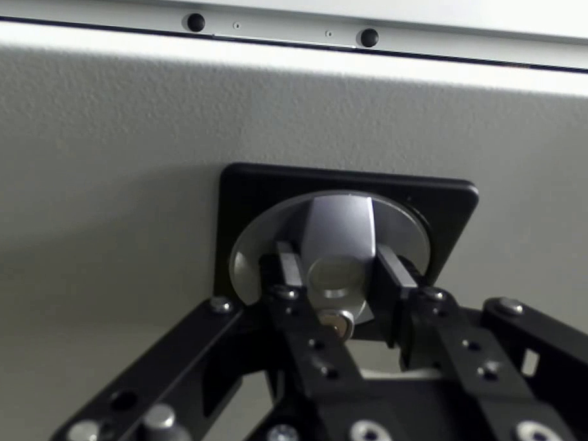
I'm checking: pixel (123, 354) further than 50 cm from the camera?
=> no
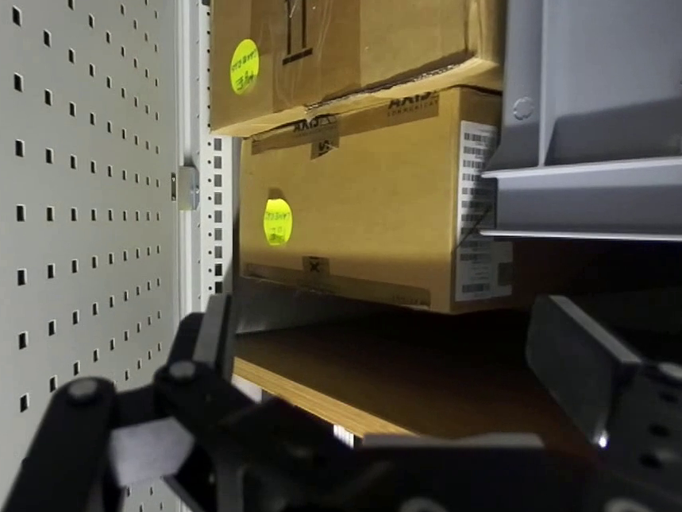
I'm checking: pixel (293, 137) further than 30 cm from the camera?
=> yes
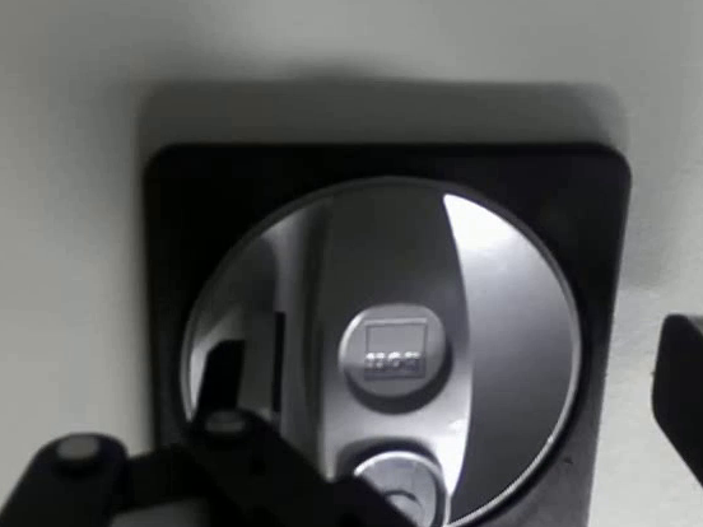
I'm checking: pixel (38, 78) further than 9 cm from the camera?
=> yes
